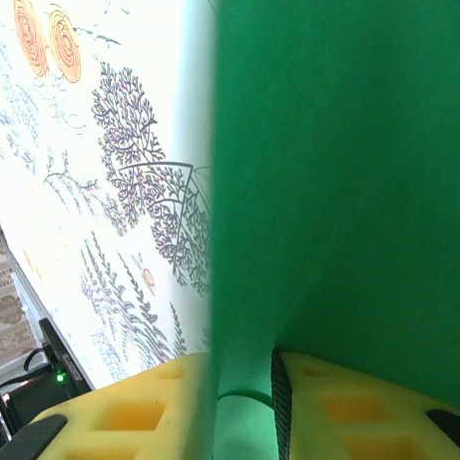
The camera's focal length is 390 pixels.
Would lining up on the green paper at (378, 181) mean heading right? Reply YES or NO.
YES.
